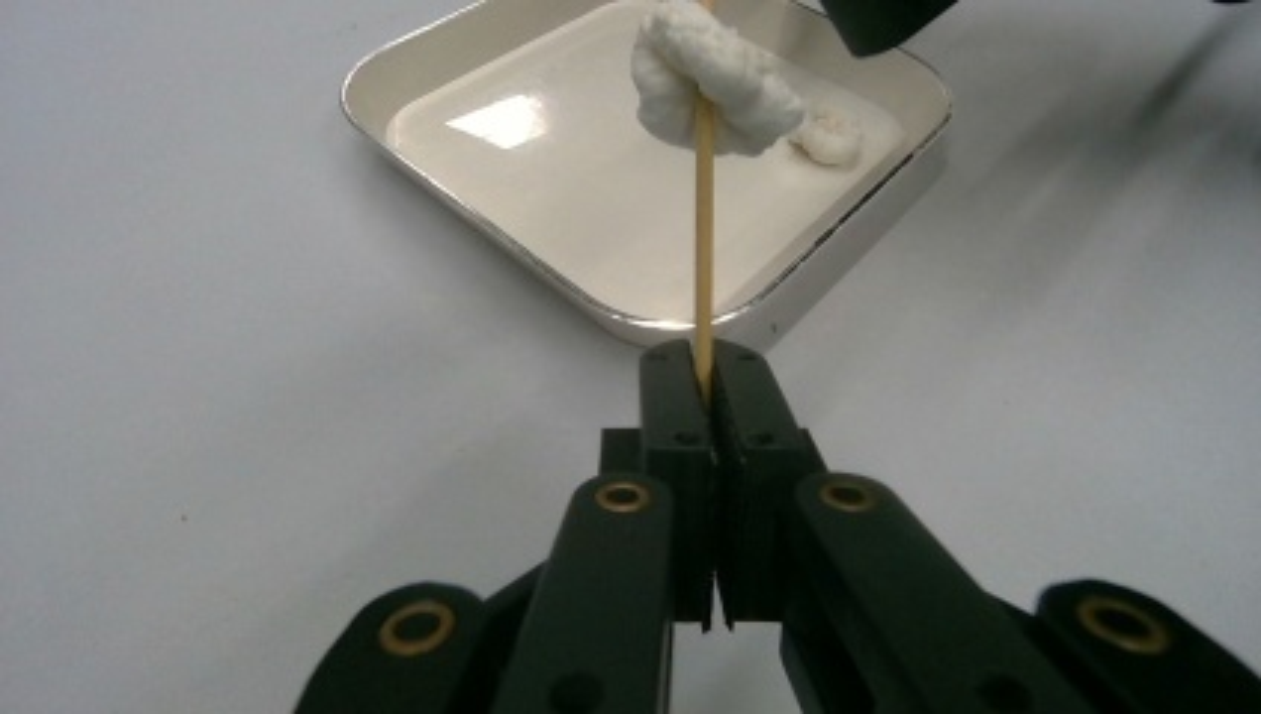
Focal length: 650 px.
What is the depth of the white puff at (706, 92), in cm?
9.7
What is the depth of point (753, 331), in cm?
16.7
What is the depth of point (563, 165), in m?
0.200
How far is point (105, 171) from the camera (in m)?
0.195
